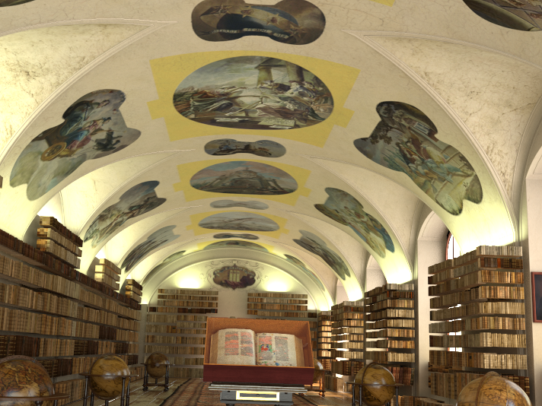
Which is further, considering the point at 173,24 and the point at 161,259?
the point at 161,259

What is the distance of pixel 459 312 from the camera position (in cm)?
1471

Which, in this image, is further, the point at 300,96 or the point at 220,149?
the point at 220,149

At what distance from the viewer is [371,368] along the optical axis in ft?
48.3

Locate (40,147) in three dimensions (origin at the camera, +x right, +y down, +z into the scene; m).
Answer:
(-5.02, -1.20, 14.58)

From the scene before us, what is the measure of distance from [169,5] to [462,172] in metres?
7.47

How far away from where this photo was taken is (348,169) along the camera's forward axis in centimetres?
2030

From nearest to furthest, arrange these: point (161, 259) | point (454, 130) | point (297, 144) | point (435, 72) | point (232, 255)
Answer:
1. point (435, 72)
2. point (454, 130)
3. point (297, 144)
4. point (161, 259)
5. point (232, 255)

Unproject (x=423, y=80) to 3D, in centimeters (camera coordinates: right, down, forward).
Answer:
(292, -235, 1310)

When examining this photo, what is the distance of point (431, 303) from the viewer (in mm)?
16736

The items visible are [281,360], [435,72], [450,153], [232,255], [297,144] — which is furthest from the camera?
[232,255]

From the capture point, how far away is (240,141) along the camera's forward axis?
19.4m

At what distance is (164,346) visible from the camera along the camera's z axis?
36.9 m

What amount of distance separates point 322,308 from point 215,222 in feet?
34.7

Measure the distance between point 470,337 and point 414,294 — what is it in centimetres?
757

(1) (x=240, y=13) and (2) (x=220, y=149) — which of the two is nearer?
(1) (x=240, y=13)

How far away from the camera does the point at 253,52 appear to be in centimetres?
1365

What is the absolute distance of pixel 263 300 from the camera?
3782 centimetres

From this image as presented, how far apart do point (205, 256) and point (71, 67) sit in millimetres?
26860

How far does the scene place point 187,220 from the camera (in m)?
29.6

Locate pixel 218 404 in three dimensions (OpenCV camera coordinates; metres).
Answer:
(-1.49, 5.79, 19.15)

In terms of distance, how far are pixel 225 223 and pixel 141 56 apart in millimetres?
19269

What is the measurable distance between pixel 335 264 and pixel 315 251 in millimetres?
1371
